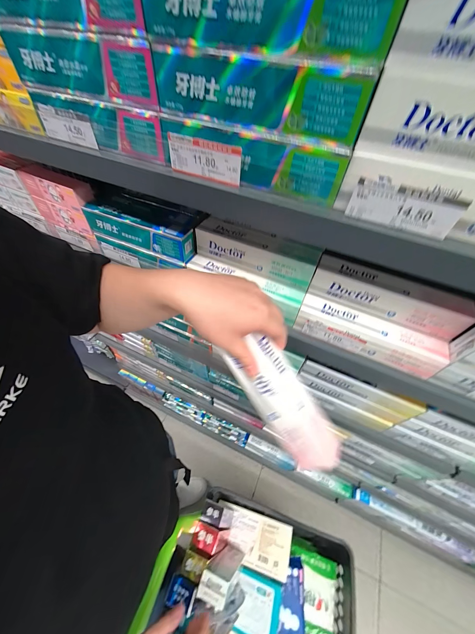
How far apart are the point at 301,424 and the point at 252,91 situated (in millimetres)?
386

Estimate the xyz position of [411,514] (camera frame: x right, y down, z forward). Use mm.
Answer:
(637, 722, 860)

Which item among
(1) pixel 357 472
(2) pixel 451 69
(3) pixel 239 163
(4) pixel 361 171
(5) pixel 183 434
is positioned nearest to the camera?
(2) pixel 451 69

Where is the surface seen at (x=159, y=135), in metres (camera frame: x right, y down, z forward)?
(-0.100, -0.230, 0.299)

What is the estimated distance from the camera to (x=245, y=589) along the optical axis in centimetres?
59.8

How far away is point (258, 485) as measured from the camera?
1.18 meters

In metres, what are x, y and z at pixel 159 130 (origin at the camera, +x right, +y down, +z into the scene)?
(-0.099, -0.234, 0.296)

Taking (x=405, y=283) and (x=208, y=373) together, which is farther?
(x=208, y=373)

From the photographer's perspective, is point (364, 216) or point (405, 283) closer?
point (364, 216)

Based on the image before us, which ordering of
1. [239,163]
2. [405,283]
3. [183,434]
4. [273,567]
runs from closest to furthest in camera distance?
[239,163], [405,283], [273,567], [183,434]

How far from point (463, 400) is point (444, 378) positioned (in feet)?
0.19

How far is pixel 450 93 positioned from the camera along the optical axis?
0.615 ft

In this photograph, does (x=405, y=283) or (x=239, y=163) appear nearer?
(x=239, y=163)

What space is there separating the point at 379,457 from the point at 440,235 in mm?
713

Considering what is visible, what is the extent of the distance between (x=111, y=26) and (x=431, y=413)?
2.397 ft

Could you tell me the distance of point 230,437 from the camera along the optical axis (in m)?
1.12

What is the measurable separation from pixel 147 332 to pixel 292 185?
62.3cm

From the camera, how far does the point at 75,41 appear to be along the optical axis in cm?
27.8

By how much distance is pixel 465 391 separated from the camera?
1.215ft

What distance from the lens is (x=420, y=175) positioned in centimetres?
22.4

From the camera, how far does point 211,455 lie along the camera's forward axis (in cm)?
124.5

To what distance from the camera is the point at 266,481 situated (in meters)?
1.18

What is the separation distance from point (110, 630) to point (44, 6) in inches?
27.16
